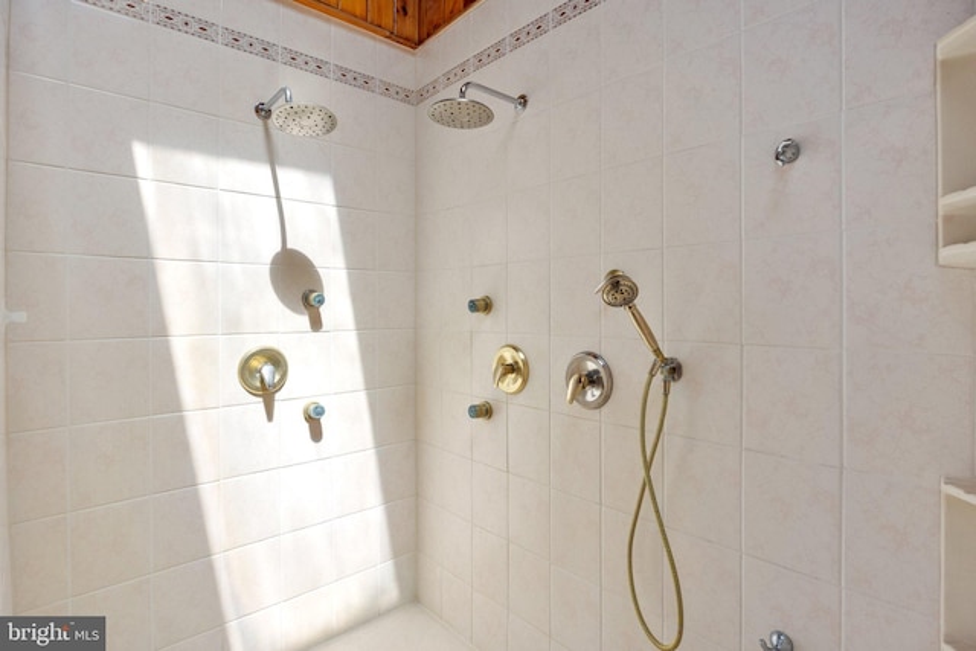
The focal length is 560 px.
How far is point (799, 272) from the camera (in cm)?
94.4
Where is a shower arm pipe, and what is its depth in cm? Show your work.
Position in the image: (494, 93)
Edge pixels: (461, 86), (528, 102)
Size in the image = sqrt((528 - 461)**2 + (102 - 86)**2) = 69 px
Real size ~ 16.7 cm
Depth = focal length * real size / size in the image = 560 * 16.7 / 69 = 135.5 cm
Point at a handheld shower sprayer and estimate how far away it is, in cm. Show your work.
Position in the image: (627, 301)
Edge pixels: (607, 272), (676, 380)
Size in the image = sqrt((676 - 607)**2 + (380 - 272)**2) = 128 px
Real size ~ 24.5 cm
Depth = focal length * real size / size in the image = 560 * 24.5 / 128 = 107.2 cm
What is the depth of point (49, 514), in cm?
116.3
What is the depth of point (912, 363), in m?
0.851
